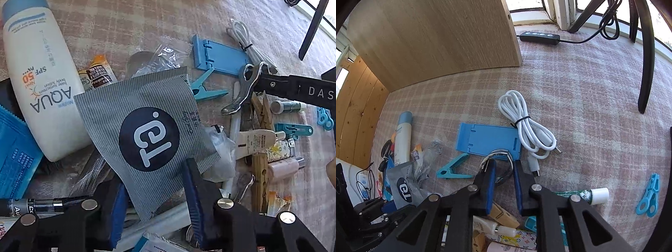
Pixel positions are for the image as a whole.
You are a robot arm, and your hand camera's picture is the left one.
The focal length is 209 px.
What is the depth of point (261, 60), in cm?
21.6
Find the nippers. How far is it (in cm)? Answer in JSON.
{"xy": [240, 96], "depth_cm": 19.3}
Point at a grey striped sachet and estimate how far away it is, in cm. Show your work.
Pixel: (148, 131)
Endpoints: (128, 79), (172, 195)
Size in the image = √((172 − 128)² + (195 − 79)²) = 124 px
Actual size ≈ 7.0 cm
Depth = focal length × actual size ÷ size in the image = 209 × 7.0 ÷ 124 = 11.8 cm
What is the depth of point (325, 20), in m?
0.430
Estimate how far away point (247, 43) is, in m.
0.220
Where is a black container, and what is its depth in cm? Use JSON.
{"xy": [334, 75], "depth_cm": 28.6}
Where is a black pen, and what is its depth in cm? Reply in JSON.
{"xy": [0, 207], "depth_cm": 8.6}
